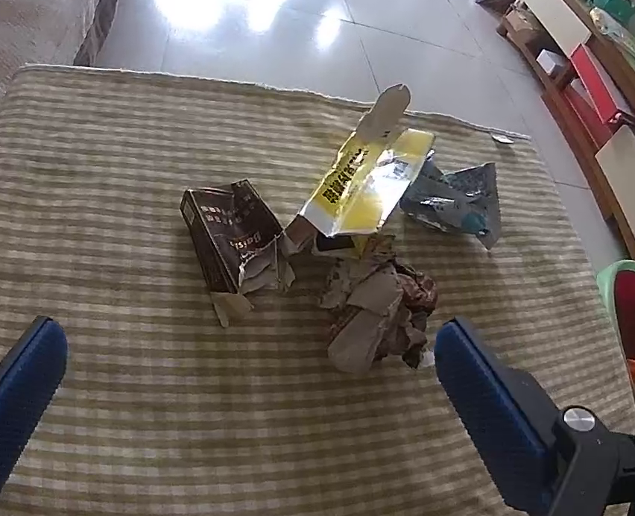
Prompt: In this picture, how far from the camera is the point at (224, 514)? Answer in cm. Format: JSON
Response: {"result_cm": 20.7}

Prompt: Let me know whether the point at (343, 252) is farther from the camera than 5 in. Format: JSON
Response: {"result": true}

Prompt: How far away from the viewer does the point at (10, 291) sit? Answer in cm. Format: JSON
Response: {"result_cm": 21.9}

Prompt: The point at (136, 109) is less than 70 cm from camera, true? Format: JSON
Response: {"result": true}

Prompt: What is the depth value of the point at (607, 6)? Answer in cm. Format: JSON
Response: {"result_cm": 138.5}

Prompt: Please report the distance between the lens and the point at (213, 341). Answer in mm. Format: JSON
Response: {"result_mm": 253}

